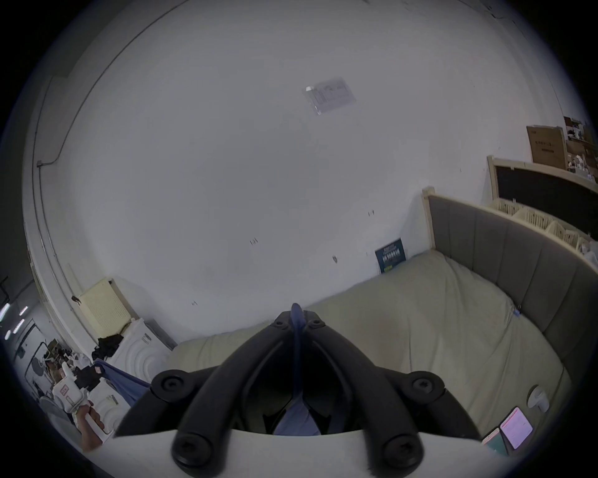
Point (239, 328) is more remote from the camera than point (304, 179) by 11.6 inches.
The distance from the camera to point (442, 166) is 30.0 inches.
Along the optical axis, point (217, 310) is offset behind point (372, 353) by 20.6 inches.
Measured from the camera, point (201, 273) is 37.6 inches away.
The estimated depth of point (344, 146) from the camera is 29.5 inches.
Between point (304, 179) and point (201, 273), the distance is 31.4 inches.
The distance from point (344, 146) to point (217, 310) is 48.5 inches.
